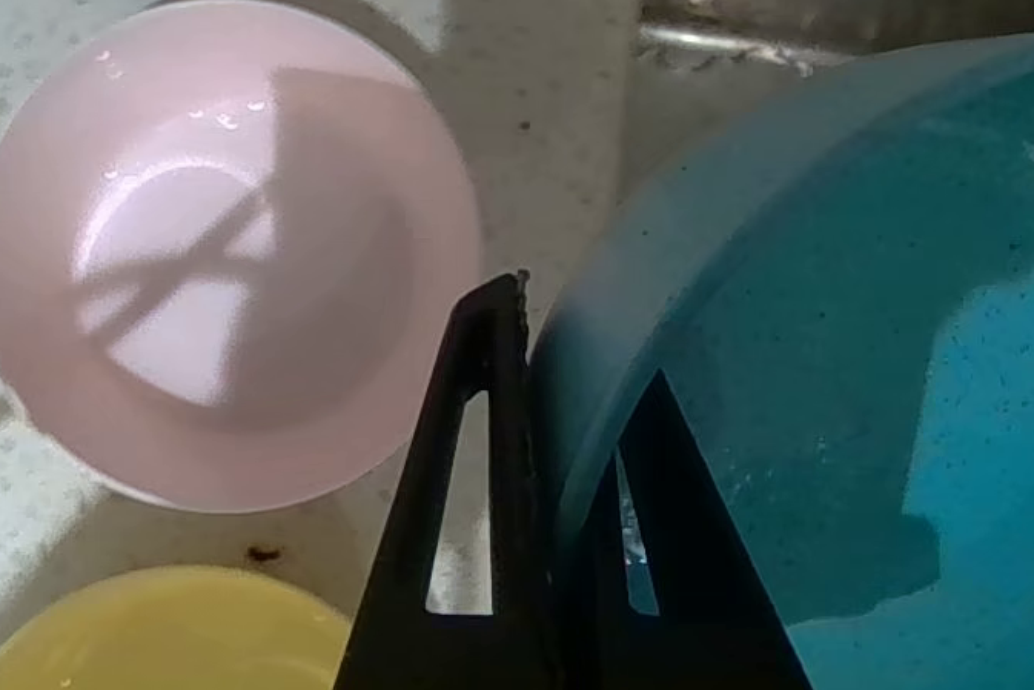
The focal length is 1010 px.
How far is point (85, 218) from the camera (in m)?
0.254
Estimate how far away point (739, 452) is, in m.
0.150
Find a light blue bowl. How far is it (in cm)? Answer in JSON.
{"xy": [1008, 294], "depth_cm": 14.7}
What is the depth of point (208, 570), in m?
0.257
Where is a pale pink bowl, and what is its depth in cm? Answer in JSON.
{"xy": [229, 217], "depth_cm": 26.3}
